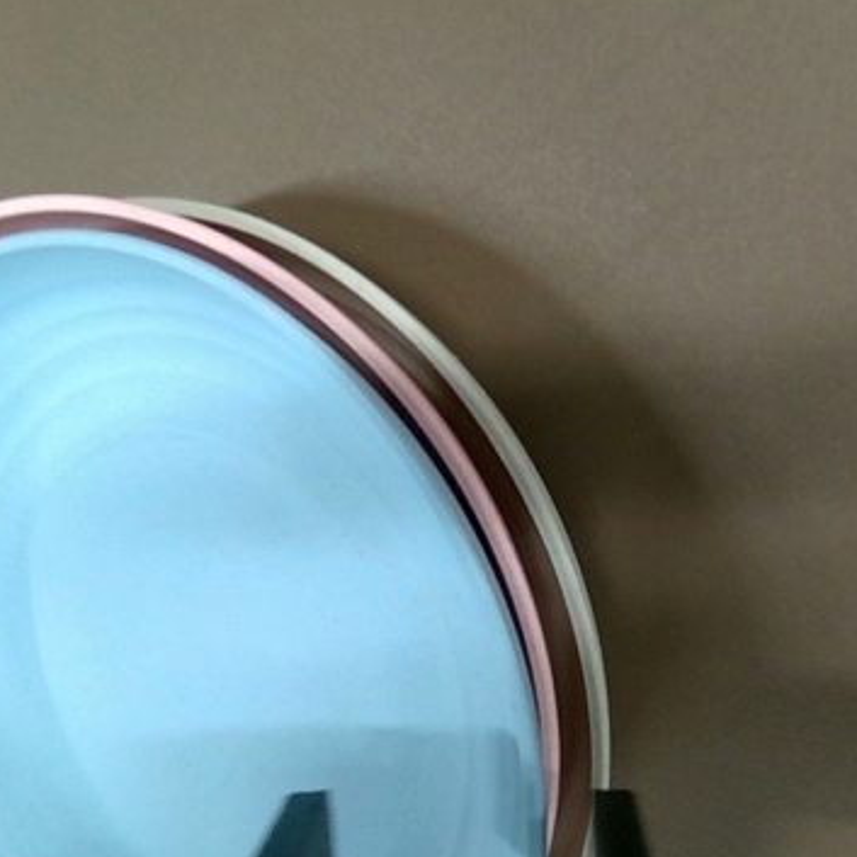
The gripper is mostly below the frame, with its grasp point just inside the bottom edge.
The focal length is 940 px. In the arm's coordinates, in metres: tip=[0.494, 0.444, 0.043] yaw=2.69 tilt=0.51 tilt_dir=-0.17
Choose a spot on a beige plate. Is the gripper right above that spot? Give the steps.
Beige plate: at (554, 571)
Spot straight below the gripper: (522, 775)
Gap right in the picture: about 0.007 m
Gap up in the picture: about 0.043 m
Picture right, in the arm's axes = (cos(yaw), sin(yaw)) = (cos(2.69), sin(2.69)) = (-0.900, 0.436)
Picture up, in the arm's axes = (-sin(yaw), cos(yaw)) = (-0.436, -0.900)
Move = gap right * picture right + gap up * picture up = 0.007 * (-0.900, 0.436) + 0.043 * (-0.436, -0.900) = (-0.025, -0.036) m
Target = tip + move = (0.494, 0.444) + (-0.025, -0.036) = (0.469, 0.408) m
Length of the move = sqrt((-0.025)^2 + (-0.036)^2) = 0.044 m
Lined up (within 0.02 m)? 0.044 >= 0.02, so no
